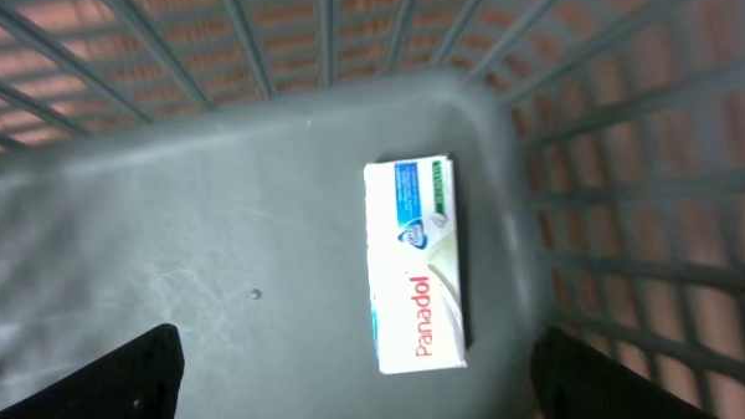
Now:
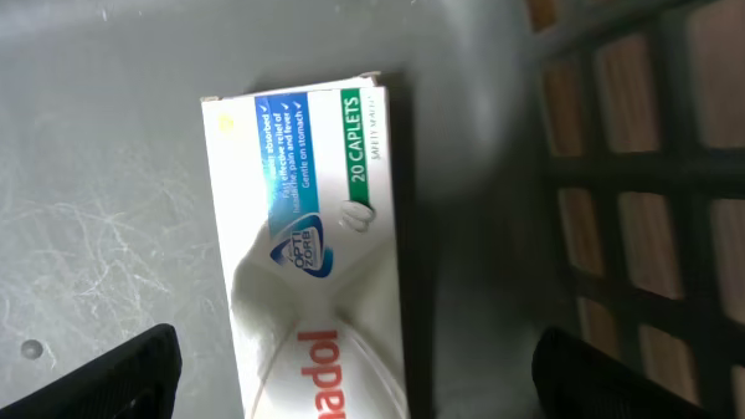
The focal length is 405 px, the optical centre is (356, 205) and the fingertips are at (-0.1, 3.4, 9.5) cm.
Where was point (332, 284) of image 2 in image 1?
[427, 252]
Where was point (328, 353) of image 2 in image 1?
[423, 288]
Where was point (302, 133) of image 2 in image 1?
[414, 180]
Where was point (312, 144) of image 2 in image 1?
[418, 186]
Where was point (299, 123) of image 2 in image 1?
[413, 176]
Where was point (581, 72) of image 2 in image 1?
[537, 157]
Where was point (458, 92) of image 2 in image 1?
[480, 163]
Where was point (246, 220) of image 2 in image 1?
[385, 221]
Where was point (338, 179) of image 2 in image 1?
[430, 202]
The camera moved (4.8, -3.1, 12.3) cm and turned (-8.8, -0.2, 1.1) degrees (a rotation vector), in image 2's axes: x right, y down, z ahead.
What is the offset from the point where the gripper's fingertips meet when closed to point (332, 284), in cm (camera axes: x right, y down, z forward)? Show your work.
In image 1: (427, 252)
Lens distortion: small
Without the rotation = (427, 252) rotated by (8.8, 0.2, -1.1) degrees = (428, 188)
Shift in x = 428 − 332 = 96 px
Pixels from centre = 428 − 356 = 72 px
Depth = (focal length × move right − pixels from centre × move ahead) / shift = (405 × 4.8 − 72 × 12.3) / 96 = (1944 − 885.6) / 96 = 1058.4 / 96 = 11.0 cm
Right of the camera = (x − centre x) × depth / focal length = (332 − 356) × 11.0 / 405 = -0.7 cm
Down from the camera = (y − centre y) × depth / focal length = (284 − 205) × 11.0 / 405 = 2.1 cm
Offset = (right, down, depth) − fingertips = (-0.7, 2.1, 11.0) − (-0.1, 3.4, 9.5) = (-0.6, -1.3, 1.5) cm
Is that point where the fingertips would close? no
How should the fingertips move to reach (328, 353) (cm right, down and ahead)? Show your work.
In image 1: (423, 288)
Lens distortion: small
Without the rotation = (423, 288) rotated by (8.8, 0.2, -1.1) degrees = (424, 223)
Shift in y = 223 − 353 = -130 px
Pixels from centre = 223 − 205 = 18 px
Depth = (focal length × move down − pixels from centre × move ahead) / shift = (405 × (-3.1) − 18 × 12.3) / (-130) = (-1255.5 − 221.4) / (-130) = -1476.9 / (-130) = 11.4 cm
Right of the camera = (x − centre x) × depth / focal length = (328 − 356) × 11.4 / 405 = -0.8 cm
Down from the camera = (y − centre y) × depth / focal length = (353 − 205) × 11.4 / 405 = 4.2 cm
Offset = (right, down, depth) − fingertips = (-0.8, 4.2, 11.4) − (-0.1, 3.4, 9.5) = (-0.7, 0.8, 1.9) cm
Is that point where the fingertips would close? maybe
